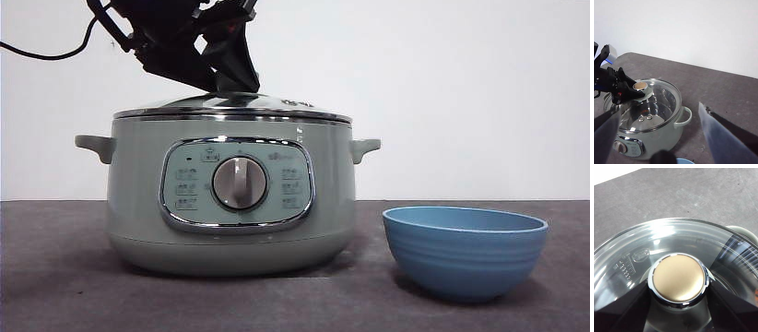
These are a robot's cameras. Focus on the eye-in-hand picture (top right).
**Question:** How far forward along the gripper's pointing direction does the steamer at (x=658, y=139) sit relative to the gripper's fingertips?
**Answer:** 20.8 centimetres

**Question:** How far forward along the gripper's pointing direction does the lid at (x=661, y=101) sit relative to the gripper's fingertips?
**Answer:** 37.4 centimetres

